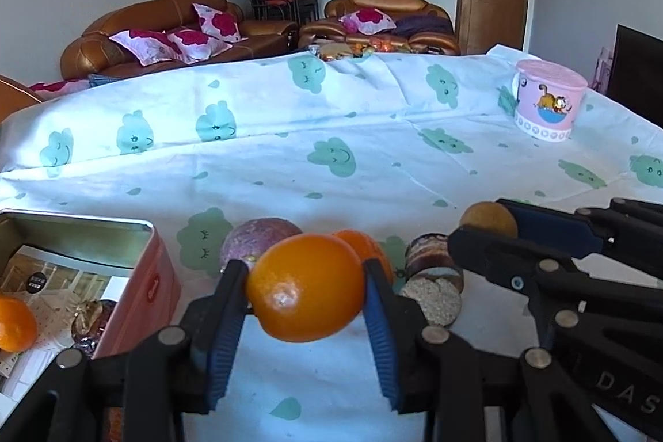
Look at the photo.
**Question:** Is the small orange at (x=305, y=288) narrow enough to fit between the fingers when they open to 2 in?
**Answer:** Yep.

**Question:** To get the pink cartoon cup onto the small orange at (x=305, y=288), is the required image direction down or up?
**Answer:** Down.

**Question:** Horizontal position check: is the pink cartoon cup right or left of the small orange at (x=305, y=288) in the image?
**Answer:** Right.

